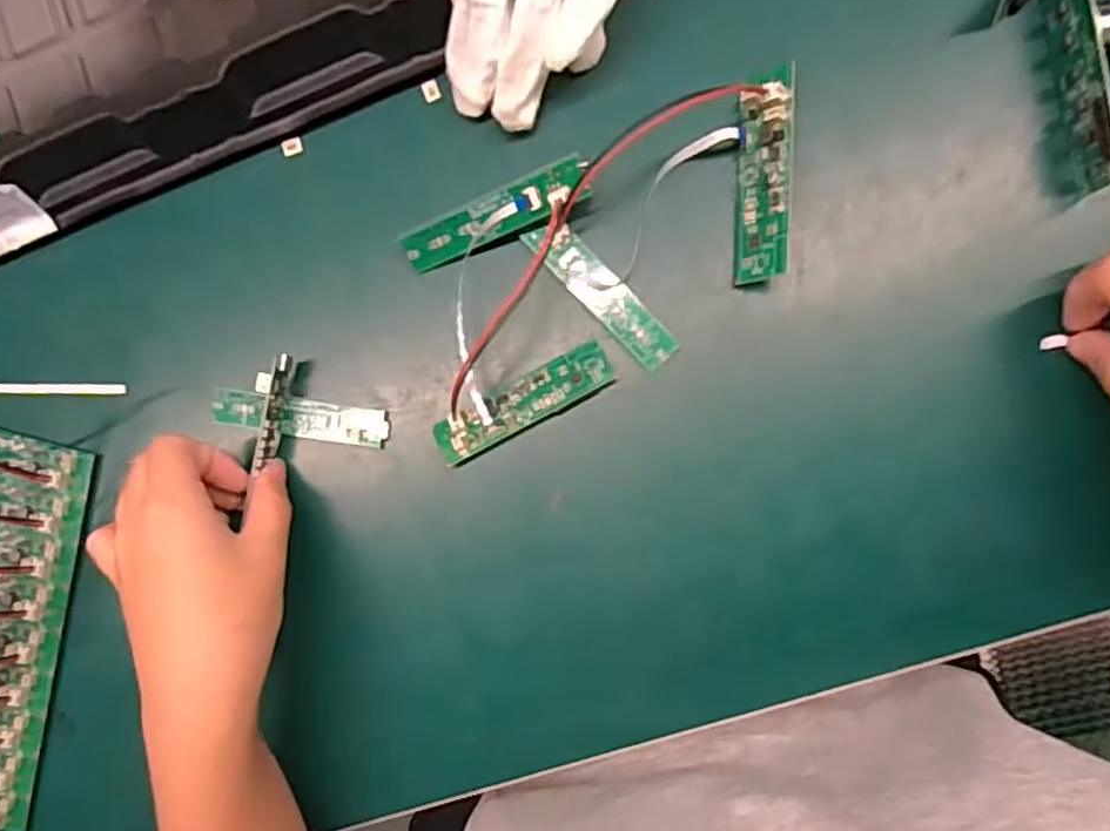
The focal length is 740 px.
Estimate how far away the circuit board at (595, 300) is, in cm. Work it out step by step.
Endpoints: (540, 229), (667, 361)
True size: about 7.9 cm
Size in pixels = sqrt((667 - 540)^2 + (361 - 229)^2) = 183 px
Distance from the camera = focal length * true size / size in pixels = 740 * 7.9 / 183 = 31.9 cm
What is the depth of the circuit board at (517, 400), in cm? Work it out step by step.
Endpoints: (439, 449), (608, 358)
True size: about 8.4 cm
Size in pixels = sqrt((608 - 439)^2 + (449 - 358)^2) = 192 px
Distance from the camera = focal length * true size / size in pixels = 740 * 8.4 / 192 = 32.4 cm
